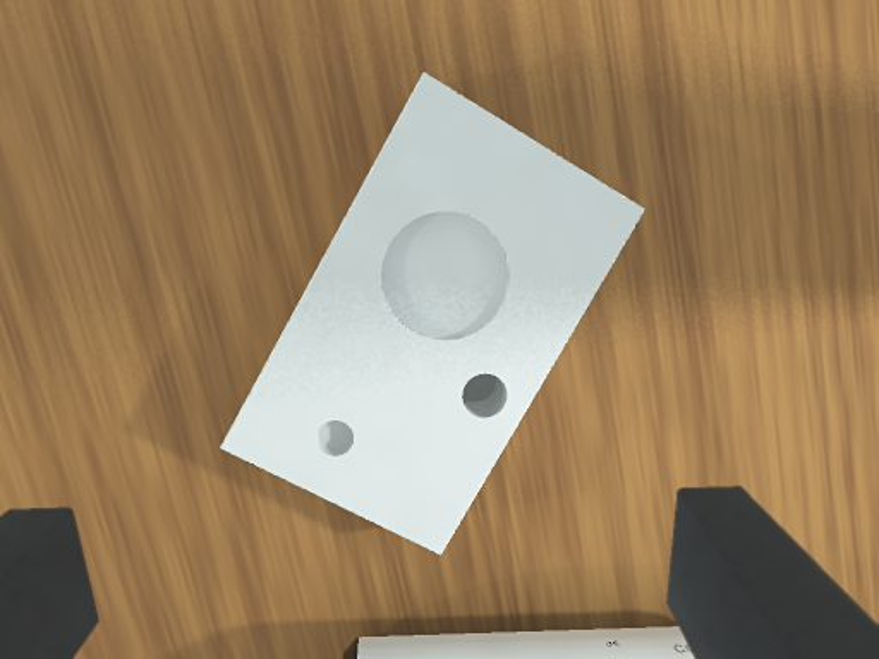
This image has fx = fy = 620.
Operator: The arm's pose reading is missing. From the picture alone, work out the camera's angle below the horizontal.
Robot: 80 deg.
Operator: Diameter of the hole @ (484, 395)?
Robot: 14 mm.
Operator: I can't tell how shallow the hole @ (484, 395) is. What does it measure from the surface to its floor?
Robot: 19 mm.
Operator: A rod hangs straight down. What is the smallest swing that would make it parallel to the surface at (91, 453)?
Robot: 90 deg.
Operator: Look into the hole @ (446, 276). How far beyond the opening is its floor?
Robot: 3 mm.
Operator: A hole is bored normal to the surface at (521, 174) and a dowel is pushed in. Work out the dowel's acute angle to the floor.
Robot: 90 deg.
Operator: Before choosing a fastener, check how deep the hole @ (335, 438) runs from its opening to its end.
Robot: 5 mm.
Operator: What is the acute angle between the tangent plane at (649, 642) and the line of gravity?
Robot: 4 deg.
